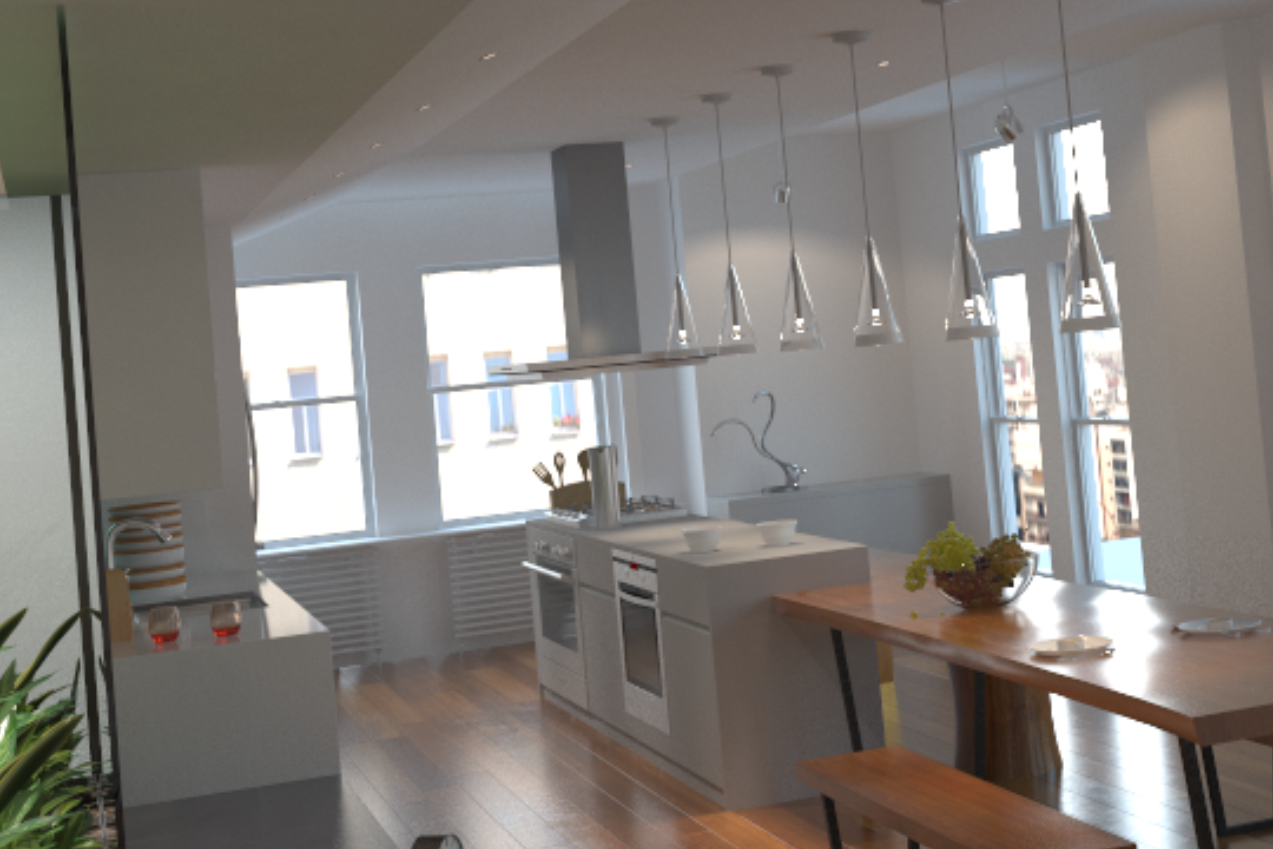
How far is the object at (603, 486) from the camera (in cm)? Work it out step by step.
Edge pixels: (597, 445), (610, 528)
True size ≈ 36.5 cm
Size in pixels = √((610 - 597)² + (528 - 445)²) = 84 px
Focal length ≈ 2090 px
Distance from the camera = focal length × true size / size in pixels = 2090 × 36.5 / 84 = 908.2 cm
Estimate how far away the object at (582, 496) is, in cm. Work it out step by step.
Edge pixels: (549, 498), (629, 495)
True size ≈ 37.9 cm
Size in pixels = √((629 - 549)² + (498 - 495)²) = 80 px
Distance from the camera = focal length × true size / size in pixels = 2090 × 37.9 / 80 = 990.1 cm
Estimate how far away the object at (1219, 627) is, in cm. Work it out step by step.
Edge pixels: (1175, 627), (1263, 627)
True size ≈ 23.6 cm
Size in pixels = 1263 - 1175 = 88 px
Distance from the camera = focal length × true size / size in pixels = 2090 × 23.6 / 88 = 560.5 cm
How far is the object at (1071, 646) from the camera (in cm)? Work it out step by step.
Edge pixels: (1030, 651), (1113, 644)
True size ≈ 21.7 cm
Size in pixels = √((1113 - 1030)² + (651 - 644)²) = 83 px
Distance from the camera = focal length × true size / size in pixels = 2090 × 21.7 / 83 = 546.4 cm
